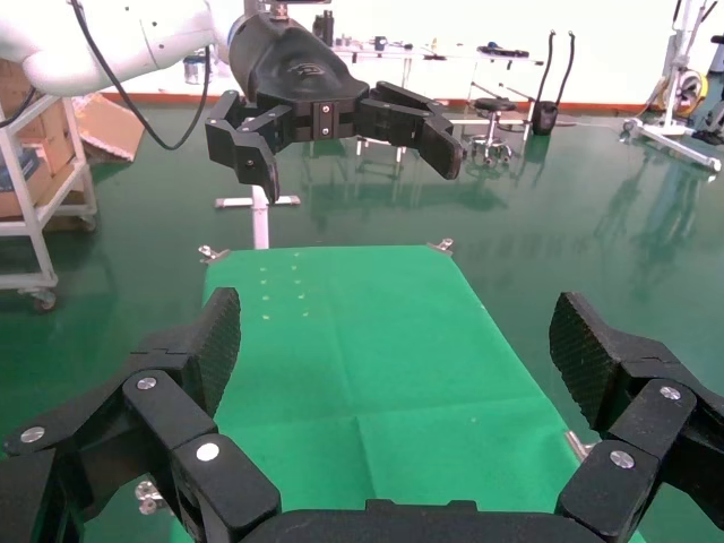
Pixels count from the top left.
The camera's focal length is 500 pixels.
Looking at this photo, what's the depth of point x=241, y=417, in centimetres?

85.3 cm

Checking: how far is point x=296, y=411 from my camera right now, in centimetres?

86.2 cm

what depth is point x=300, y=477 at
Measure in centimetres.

75.1 cm

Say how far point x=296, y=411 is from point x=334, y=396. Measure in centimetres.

7.2 cm

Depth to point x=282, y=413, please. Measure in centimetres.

86.0 cm

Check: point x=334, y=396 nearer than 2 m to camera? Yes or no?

yes

